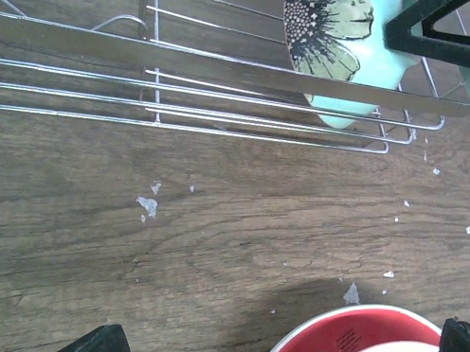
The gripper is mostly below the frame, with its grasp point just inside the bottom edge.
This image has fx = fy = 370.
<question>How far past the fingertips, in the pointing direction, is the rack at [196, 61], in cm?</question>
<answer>10.8 centimeters</answer>
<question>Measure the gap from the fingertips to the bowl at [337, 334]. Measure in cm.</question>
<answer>15.0 centimeters</answer>
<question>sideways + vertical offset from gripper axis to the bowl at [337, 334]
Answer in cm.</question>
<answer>right: 3.5 centimeters / down: 9.8 centimeters</answer>
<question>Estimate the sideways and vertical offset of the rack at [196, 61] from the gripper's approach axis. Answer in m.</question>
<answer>left: 0.039 meters / up: 0.063 meters</answer>
